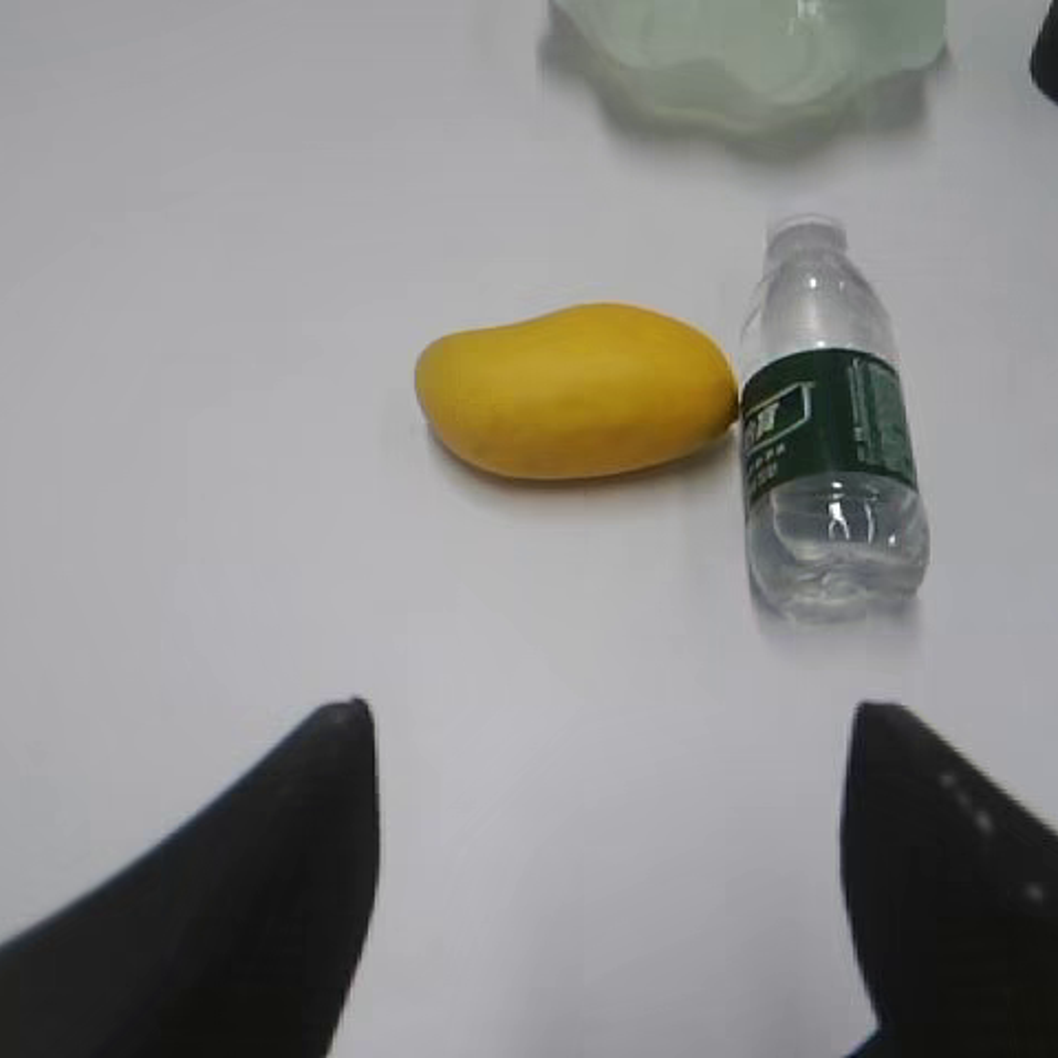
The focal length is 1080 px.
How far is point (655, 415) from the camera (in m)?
0.385
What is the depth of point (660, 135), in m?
0.533
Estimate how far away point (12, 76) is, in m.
0.547
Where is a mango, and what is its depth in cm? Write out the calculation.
Location: (587, 391)
Endpoints: (433, 426), (726, 361)
Size in pixels = √((726 − 433)² + (426 − 361)²) = 300 px
Real size ≈ 11.0 cm
Distance = focal length × real size / size in pixels = 1080 × 11.0 / 300 = 39.6 cm
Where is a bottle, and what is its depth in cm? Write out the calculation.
Location: (836, 519)
Endpoints: (743, 424), (901, 408)
Size in pixels = √((901 − 743)² + (424 − 408)²) = 159 px
Real size ≈ 5.4 cm
Distance = focal length × real size / size in pixels = 1080 × 5.4 / 159 = 36.7 cm
